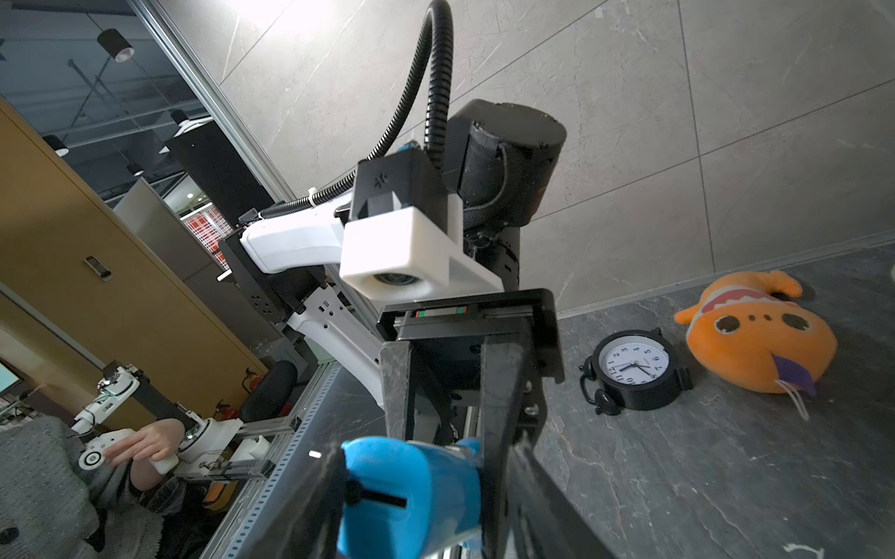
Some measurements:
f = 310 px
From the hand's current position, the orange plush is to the right.
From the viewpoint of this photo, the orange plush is 33.6 cm away.
